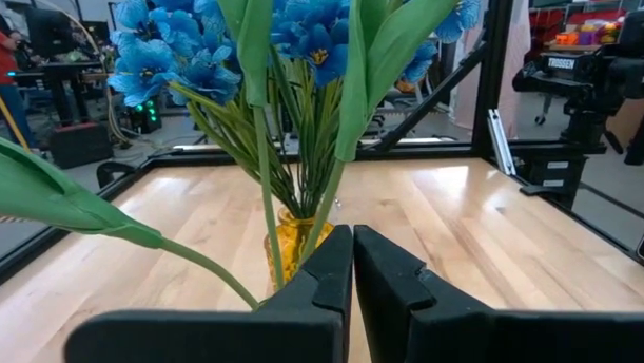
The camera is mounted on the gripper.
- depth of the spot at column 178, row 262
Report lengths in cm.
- roughly 41.6 centimeters
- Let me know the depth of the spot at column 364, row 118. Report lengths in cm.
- roughly 13.6 centimeters
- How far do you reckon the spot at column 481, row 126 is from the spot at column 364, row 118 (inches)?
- roughly 27.3 inches
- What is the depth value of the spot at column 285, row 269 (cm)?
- roughly 29.9 centimeters
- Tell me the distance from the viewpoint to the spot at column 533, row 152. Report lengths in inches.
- roughly 29.8 inches
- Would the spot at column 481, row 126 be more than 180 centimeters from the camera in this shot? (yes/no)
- no
